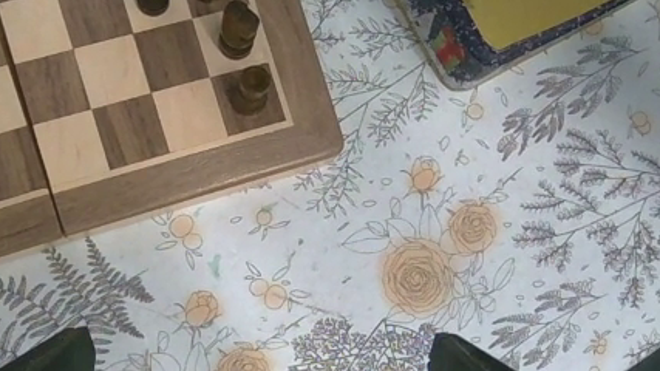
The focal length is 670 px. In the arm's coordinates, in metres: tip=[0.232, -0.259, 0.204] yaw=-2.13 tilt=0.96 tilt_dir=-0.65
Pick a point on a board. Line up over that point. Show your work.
Board: pixel (45, 98)
Going straight down, the gripper lands at: (221, 329)
Gap right in the picture ~ -0.086 m
Gap up in the picture ~ 0.110 m
Picture right, in the arm's axes = (cos(yaw), sin(yaw)) = (cos(-2.13), sin(-2.13)) = (-0.531, -0.848)
Picture up, in the arm's axes = (-sin(yaw), cos(yaw)) = (0.848, -0.531)
Move = gap right * picture right + gap up * picture up = -0.086 * (-0.531, -0.848) + 0.110 * (0.848, -0.531) = (0.139, 0.015) m
New position = tip + move = (0.232, -0.259) + (0.139, 0.015) = (0.371, -0.244) m
Distance to move = sqrt(0.139**2 + 0.015**2) = 0.140 m
Lined up to begin with (within 0.02 m)? 0.140 >= 0.02, so no
